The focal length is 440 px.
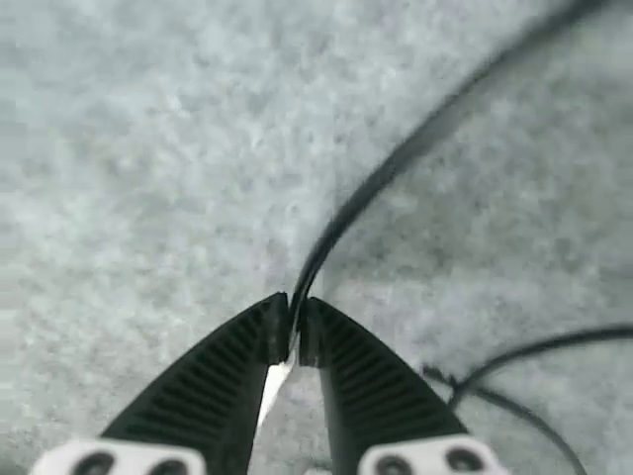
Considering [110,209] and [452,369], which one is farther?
[452,369]

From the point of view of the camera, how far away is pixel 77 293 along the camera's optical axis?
149 mm

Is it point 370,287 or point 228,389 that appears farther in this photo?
point 370,287

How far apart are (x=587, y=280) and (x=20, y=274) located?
175 mm

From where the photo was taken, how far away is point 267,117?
0.354ft

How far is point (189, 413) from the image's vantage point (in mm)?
85

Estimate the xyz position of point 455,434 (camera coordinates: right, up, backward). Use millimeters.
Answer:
(23, -35, -80)

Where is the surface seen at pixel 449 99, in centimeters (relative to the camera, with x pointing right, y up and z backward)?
(2.8, 3.2, -10.2)

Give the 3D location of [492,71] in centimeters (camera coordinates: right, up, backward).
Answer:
(3.6, 3.6, -9.8)

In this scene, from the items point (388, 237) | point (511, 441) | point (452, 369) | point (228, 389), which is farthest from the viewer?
point (511, 441)

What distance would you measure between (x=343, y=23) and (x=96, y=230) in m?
0.092

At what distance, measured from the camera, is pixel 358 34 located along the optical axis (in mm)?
96

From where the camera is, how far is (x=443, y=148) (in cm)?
10.8

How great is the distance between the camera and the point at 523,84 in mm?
99

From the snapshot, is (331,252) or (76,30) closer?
(76,30)

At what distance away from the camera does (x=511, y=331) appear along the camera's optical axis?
5.47 inches

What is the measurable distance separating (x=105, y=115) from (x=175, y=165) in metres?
0.020

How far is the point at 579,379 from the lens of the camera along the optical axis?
0.148m

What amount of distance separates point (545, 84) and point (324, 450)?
0.161 metres

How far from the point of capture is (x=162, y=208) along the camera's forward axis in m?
0.126

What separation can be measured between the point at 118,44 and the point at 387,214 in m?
0.076

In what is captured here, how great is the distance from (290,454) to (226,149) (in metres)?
0.141

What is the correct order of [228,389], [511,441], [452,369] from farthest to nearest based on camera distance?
[511,441] → [452,369] → [228,389]
